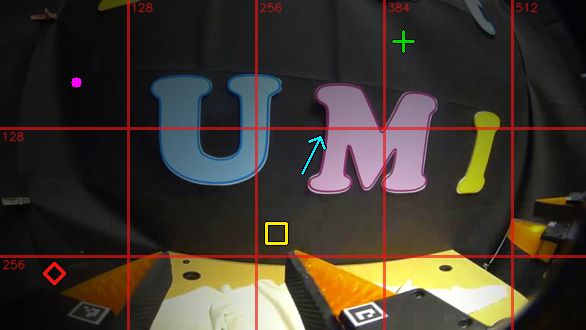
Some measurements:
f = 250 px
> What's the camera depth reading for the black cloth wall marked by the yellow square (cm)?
Roughly 69.3 cm
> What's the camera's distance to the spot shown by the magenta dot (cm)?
Roughly 47.2 cm
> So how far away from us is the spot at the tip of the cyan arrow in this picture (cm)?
Roughly 61.9 cm
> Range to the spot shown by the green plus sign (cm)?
Roughly 56.7 cm
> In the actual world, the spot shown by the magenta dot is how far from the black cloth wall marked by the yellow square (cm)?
Roughly 81.3 cm
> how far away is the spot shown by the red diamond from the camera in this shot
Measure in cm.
Roughly 40.7 cm
